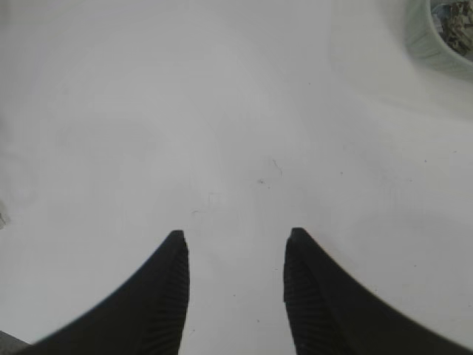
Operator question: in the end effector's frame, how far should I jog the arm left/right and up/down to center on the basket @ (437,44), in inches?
right: 4.1 / up: 2.0

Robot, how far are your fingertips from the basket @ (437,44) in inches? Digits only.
5.8

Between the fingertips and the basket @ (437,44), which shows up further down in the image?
the fingertips

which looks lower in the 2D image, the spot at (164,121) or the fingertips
the fingertips

